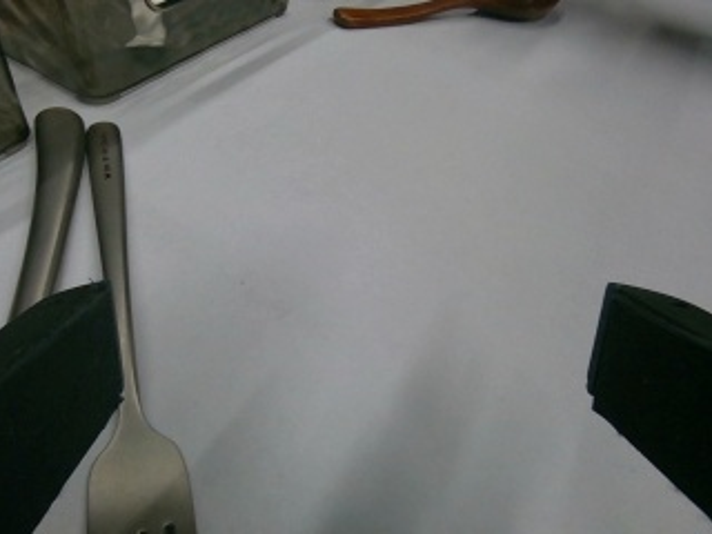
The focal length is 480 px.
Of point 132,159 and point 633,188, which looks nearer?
point 132,159

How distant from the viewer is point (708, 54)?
1.264ft

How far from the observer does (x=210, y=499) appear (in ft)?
0.38

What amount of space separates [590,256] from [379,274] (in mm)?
93

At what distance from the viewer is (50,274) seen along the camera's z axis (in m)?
0.14

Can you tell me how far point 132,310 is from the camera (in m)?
0.14

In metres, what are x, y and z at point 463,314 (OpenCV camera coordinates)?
(0.037, 0.017, 0.173)

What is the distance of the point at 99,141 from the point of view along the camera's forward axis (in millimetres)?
182

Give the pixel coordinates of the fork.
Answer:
[127,361]

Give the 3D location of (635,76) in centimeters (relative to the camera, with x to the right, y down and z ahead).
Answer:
(18.3, -12.5, 33.4)

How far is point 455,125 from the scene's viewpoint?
0.821 ft

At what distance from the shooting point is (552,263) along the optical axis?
20.0 cm

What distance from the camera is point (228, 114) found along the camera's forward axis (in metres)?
0.22

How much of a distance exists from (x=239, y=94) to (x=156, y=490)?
0.585ft

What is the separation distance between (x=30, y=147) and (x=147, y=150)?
44mm

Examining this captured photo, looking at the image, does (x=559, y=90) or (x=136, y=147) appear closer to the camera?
(x=136, y=147)

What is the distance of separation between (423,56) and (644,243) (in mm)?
160

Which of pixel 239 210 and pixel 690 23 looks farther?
pixel 690 23
